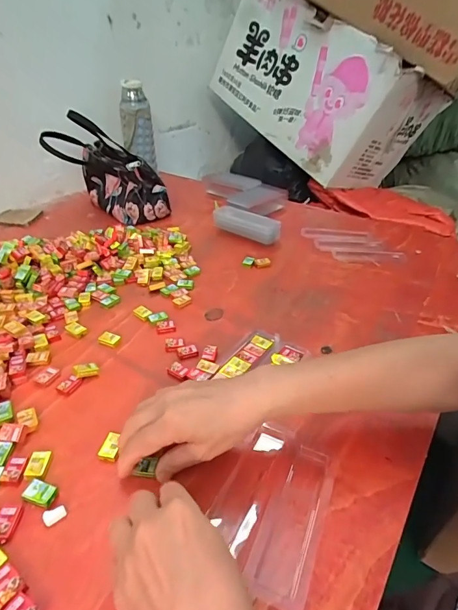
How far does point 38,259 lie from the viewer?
603mm

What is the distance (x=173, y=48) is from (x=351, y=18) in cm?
44.6

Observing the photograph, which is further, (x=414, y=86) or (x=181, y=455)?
(x=414, y=86)

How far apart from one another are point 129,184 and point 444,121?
922mm

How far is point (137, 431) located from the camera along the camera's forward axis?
321mm

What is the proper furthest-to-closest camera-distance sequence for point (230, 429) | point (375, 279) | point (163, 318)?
1. point (375, 279)
2. point (163, 318)
3. point (230, 429)

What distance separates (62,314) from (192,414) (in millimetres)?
315

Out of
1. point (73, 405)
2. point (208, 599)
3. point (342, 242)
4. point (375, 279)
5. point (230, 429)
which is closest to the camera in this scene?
point (208, 599)

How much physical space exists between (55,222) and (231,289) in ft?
1.489

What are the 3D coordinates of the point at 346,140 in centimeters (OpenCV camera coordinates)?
(27.6, -38.5, 89.7)

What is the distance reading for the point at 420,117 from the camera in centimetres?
96.2

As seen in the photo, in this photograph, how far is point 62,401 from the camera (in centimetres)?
41.1

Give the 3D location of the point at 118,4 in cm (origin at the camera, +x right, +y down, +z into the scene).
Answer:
(-24.8, -67.5, 88.1)

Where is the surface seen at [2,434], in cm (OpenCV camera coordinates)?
(-22.0, 12.6, 36.5)

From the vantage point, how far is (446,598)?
33.9cm

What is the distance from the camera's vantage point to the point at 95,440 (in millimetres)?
370

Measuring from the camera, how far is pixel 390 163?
3.528 ft

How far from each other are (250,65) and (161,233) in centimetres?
60.6

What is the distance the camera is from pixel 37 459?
1.135 ft

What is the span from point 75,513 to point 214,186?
30.03 inches

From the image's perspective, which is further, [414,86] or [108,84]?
[108,84]

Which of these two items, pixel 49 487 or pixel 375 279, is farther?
pixel 375 279

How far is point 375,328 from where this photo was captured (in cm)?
51.9
